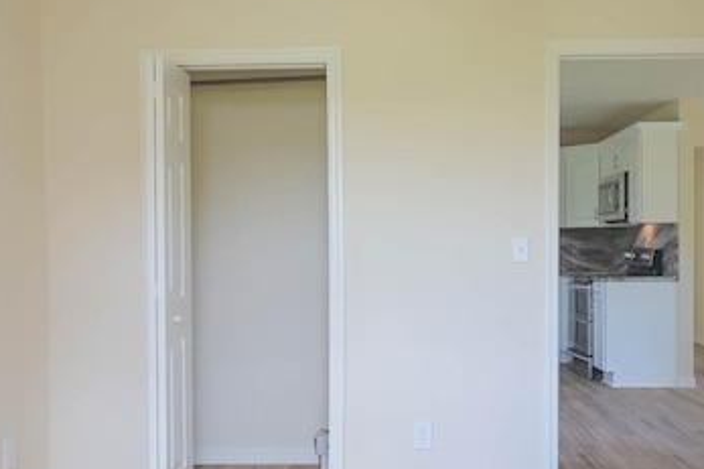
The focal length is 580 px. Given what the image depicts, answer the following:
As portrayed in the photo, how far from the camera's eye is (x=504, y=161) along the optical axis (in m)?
2.76

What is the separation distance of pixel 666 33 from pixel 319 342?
7.71 ft

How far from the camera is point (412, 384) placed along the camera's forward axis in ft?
9.08

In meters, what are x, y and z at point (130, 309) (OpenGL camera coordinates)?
(-1.07, -0.36, -2.71)

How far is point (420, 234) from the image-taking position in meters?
2.76

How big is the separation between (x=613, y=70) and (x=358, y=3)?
230cm

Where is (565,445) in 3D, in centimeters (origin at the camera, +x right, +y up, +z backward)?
(130, -130, -366)

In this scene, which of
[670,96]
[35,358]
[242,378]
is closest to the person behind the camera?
[35,358]

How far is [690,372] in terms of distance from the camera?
519 centimetres

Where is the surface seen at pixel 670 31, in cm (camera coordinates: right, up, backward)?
(147, 94, -279)

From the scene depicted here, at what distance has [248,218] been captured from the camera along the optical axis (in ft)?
11.1

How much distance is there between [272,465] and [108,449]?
3.16 ft

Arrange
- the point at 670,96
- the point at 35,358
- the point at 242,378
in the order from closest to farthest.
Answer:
the point at 35,358 → the point at 242,378 → the point at 670,96

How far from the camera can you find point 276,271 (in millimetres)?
3387

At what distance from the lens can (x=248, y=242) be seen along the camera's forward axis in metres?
3.38

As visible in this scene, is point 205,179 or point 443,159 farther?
point 205,179

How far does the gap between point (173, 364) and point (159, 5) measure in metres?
1.71

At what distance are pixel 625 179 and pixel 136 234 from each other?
4.37m

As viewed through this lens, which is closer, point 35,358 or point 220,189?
point 35,358

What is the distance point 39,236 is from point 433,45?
206cm

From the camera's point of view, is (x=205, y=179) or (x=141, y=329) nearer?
(x=141, y=329)

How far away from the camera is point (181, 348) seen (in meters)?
2.81

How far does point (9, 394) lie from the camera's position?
2419 millimetres
